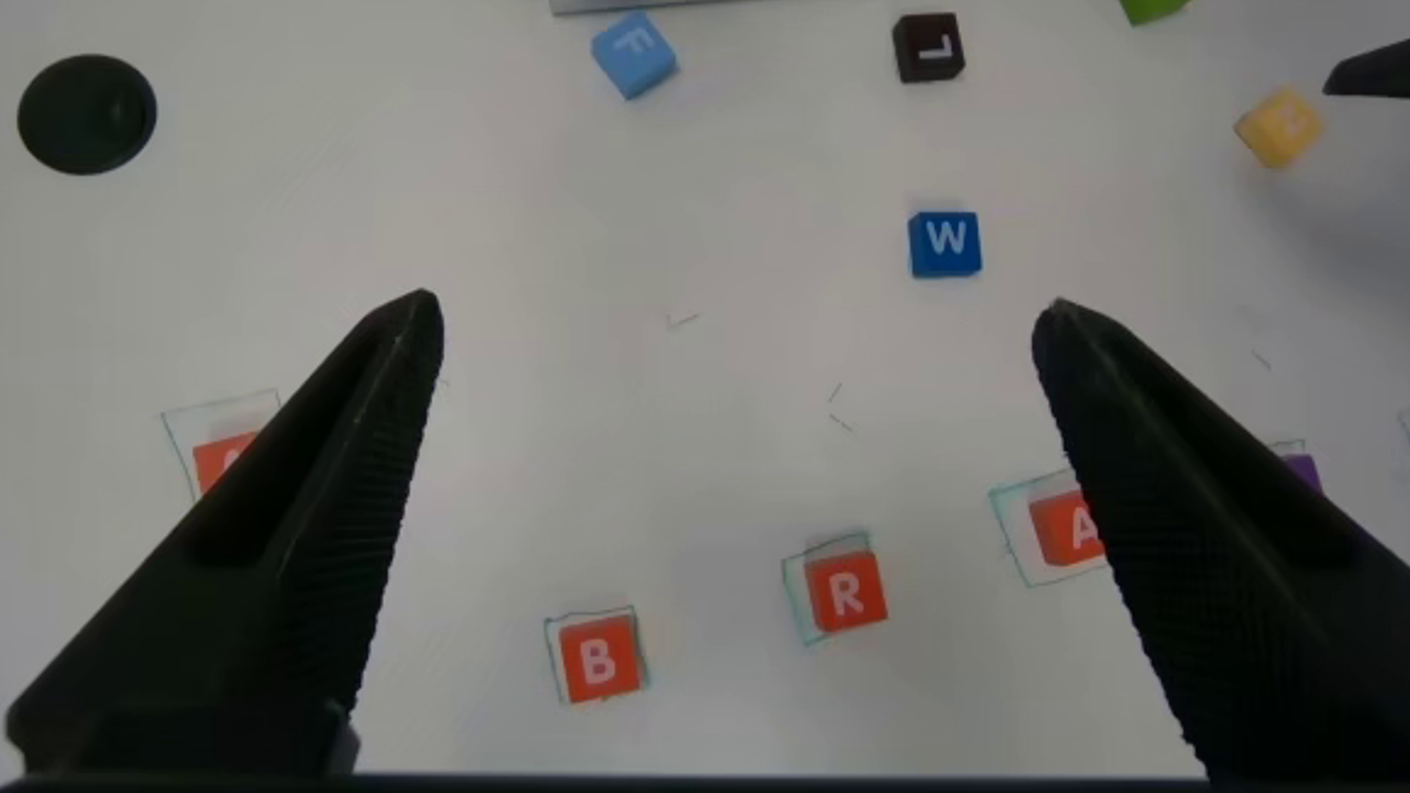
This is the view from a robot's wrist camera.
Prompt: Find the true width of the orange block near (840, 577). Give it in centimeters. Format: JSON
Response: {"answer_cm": 3.3}

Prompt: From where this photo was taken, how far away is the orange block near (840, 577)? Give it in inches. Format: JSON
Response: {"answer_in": 13.6}

